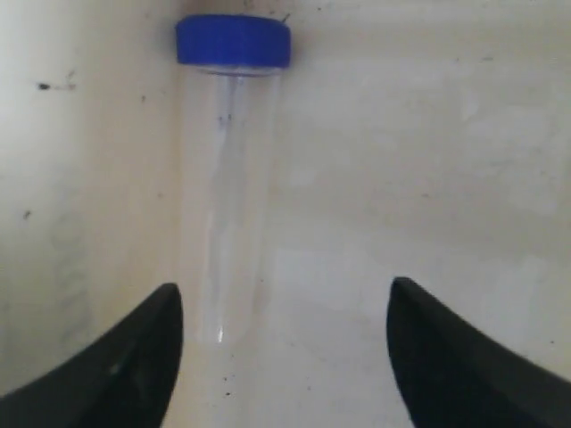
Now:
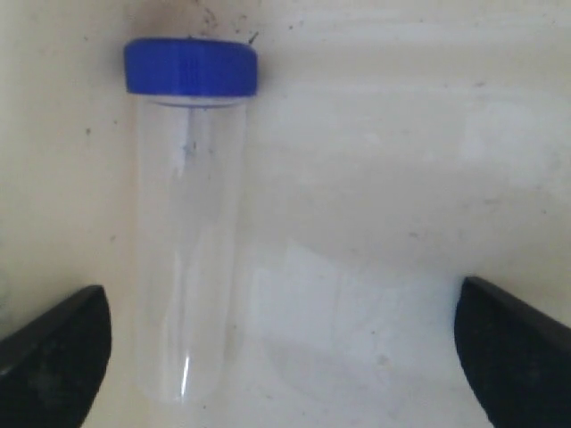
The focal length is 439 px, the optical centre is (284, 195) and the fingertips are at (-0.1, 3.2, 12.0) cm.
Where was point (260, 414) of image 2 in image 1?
[283, 360]
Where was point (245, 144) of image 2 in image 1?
[277, 114]
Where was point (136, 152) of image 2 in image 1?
[182, 119]
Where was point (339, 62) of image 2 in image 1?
[361, 40]
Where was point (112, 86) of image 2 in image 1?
[166, 58]
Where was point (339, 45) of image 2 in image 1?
[362, 25]
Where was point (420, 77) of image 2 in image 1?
[432, 53]
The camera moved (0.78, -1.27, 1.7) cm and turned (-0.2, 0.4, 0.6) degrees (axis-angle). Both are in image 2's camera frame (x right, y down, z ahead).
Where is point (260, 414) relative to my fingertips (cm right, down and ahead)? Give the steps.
Same point in image 1: (283, 360)
Lens distortion: small
Without the rotation = (283, 360) rotated by (0.2, -0.4, -0.6) degrees = (282, 358)
Disparity in y = 358 − 414 = -56 px
Pixels from centre = 358 − 195 = 163 px
Depth = (focal length × move down − pixels from centre × move ahead) / disparity = (439 × (-1.27) − 163 × 1.7) / (-56) = (-557.53 − 277.1) / (-56) = -834.63 / (-56) = 14.9 cm
Right of the camera = (x − centre x) × depth / focal length = (260 − 284) × 14.9 / 439 = -0.8 cm
Down from the camera = (y − centre y) × depth / focal length = (414 − 195) × 14.9 / 439 = 7.4 cm
Offset = (right, down, depth) − fingertips = (-0.8, 7.4, 14.9) − (-0.1, 3.2, 12.0) = (-0.7, 4.2, 2.9) cm
Between the fingers? no
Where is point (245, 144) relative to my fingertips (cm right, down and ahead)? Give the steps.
Same point in image 1: (277, 114)
Lens distortion: small
Without the rotation = (277, 114) rotated by (0.2, -0.4, -0.6) degrees = (273, 112)
Disparity in y = 112 − 144 = -32 px
Pixels from centre = 112 − 195 = -83 px
Depth = (focal length × move down − pixels from centre × move ahead) / disparity = (439 × (-1.27) − (-83) × 1.7) / (-32) = (-557.53 − (-141.1)) / (-32) = -416.43 / (-32) = 13.0 cm
Right of the camera = (x − centre x) × depth / focal length = (245 − 284) × 13.0 / 439 = -1.2 cm
Down from the camera = (y − centre y) × depth / focal length = (144 − 195) × 13.0 / 439 = -1.5 cm
Offset = (right, down, depth) − fingertips = (-1.2, -1.5, 13.0) − (-0.1, 3.2, 12.0) = (-1.1, -4.7, 1.0) cm
Between the fingers? no
